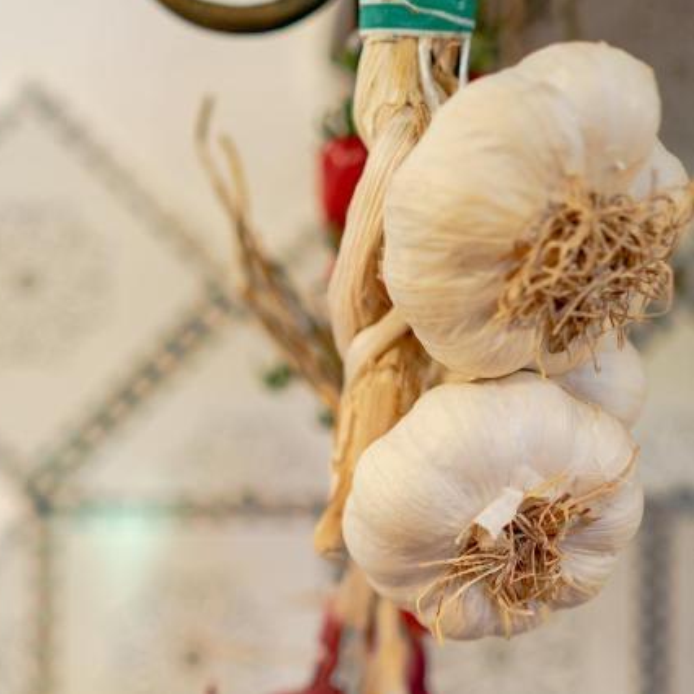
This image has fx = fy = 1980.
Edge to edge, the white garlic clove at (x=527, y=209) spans 71 mm.
